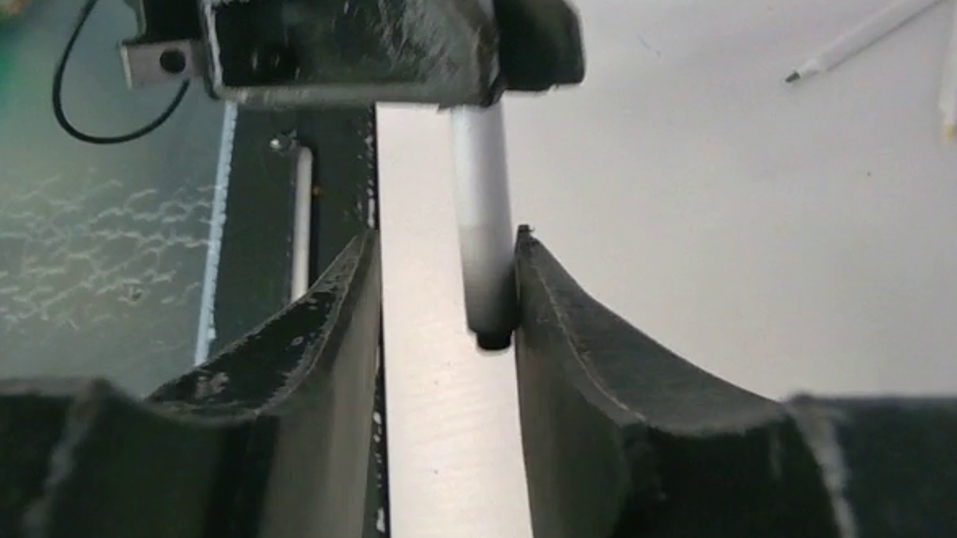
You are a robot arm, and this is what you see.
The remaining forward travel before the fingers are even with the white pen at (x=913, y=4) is 24.1cm.
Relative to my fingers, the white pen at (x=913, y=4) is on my right.
